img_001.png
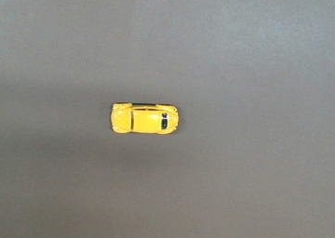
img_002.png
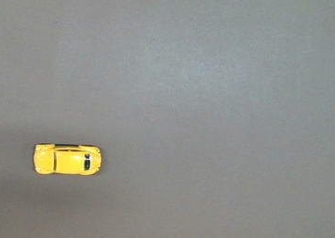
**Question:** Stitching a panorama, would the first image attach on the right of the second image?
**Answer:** no

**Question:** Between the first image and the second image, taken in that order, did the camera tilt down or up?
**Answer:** up

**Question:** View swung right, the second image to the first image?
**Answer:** no

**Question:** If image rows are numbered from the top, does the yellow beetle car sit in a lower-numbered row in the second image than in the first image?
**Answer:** no

